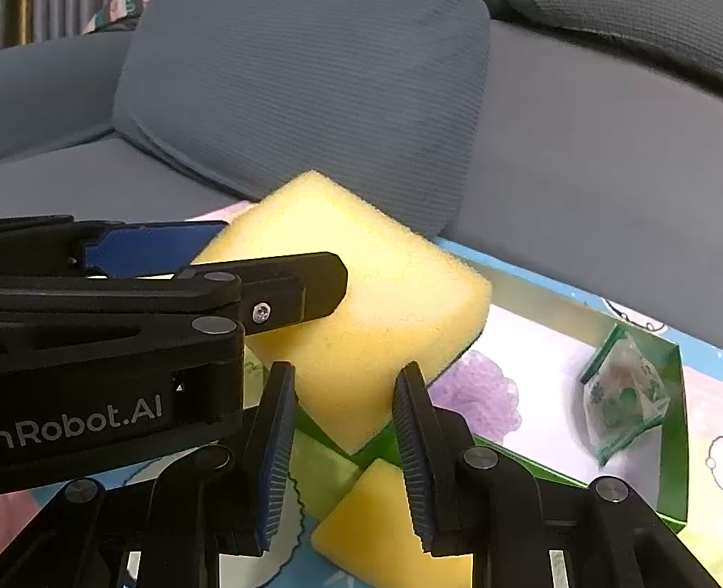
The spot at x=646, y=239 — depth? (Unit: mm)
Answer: About 454 millimetres
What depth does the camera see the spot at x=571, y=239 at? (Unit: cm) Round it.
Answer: About 51 centimetres
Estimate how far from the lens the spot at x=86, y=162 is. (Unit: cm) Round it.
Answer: About 60 centimetres
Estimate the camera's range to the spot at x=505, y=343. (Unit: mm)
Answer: About 367 millimetres
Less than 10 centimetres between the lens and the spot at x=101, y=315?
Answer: Yes
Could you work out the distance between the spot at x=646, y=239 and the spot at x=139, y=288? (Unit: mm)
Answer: About 548 millimetres
